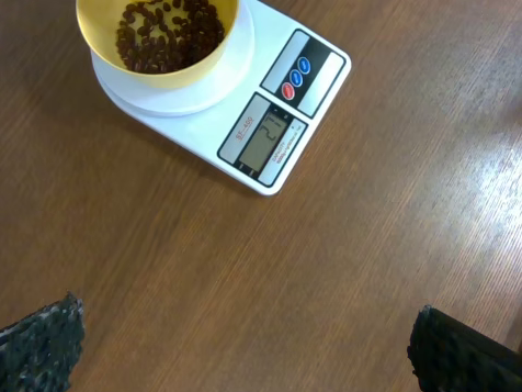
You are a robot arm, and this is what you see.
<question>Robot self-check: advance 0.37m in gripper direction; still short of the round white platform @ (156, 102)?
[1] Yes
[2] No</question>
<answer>2</answer>
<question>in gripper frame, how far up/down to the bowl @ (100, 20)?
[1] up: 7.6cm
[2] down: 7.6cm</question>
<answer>1</answer>
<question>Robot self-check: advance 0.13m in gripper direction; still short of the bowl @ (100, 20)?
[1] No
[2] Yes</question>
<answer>2</answer>
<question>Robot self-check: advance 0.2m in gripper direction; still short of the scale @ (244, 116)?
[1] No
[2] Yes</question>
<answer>2</answer>
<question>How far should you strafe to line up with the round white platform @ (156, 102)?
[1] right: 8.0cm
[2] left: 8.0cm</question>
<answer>2</answer>
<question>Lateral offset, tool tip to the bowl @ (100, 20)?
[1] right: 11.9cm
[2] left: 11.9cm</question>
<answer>2</answer>
